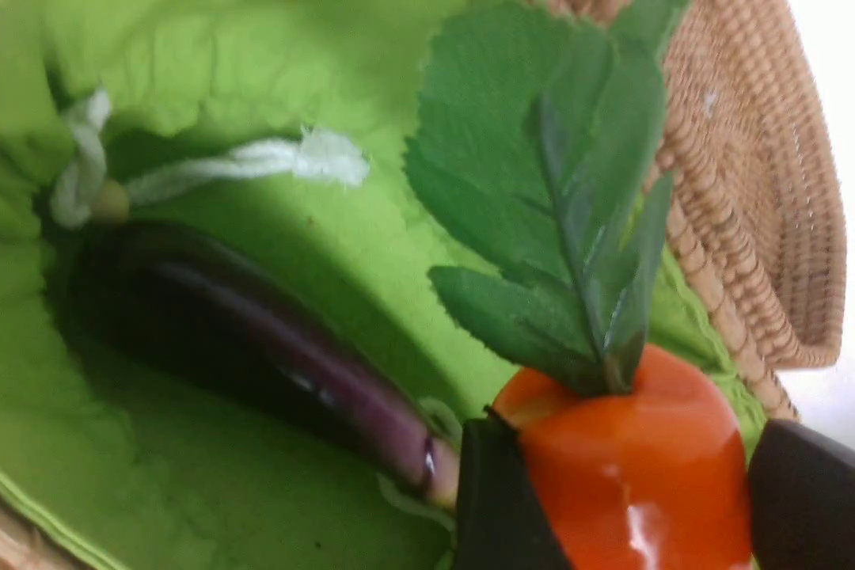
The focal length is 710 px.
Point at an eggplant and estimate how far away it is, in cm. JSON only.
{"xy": [174, 298], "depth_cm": 20.1}
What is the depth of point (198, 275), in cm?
20.3
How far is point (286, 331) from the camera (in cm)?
21.7
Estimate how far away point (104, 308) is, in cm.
20.1
